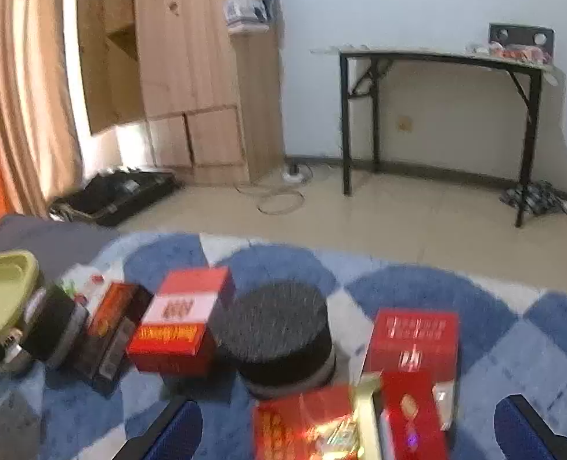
How far away from the viewer does the spot at [282, 132] sit? In m, please. Answer in JSON.
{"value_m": 2.52}
From this vantage point, how far off is the spot at [302, 256]? In m, please. Answer in JSON.
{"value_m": 0.41}
What distance separates the spot at [327, 28] from the camera? In m, please. Answer in JSON.
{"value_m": 2.05}
Say which is more distant from the camera: the spot at [302, 70] or the spot at [565, 214]. Answer in JSON.
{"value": "spot at [302, 70]"}
Need depth of the spot at [173, 321] from the camera. In m, please. Answer in JSON.
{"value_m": 0.27}
